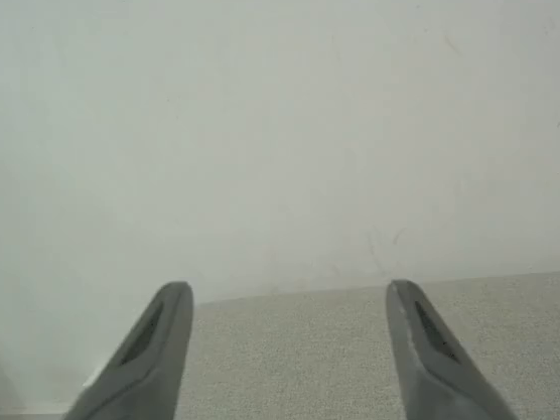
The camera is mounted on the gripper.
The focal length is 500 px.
Measured from the camera, point column 431, row 62 is 54.0 centimetres away.
The camera sees point column 218, row 355 at a depth of 47.0 centimetres.
From point column 508, row 14 to point column 218, row 355 it is 45.7 centimetres.
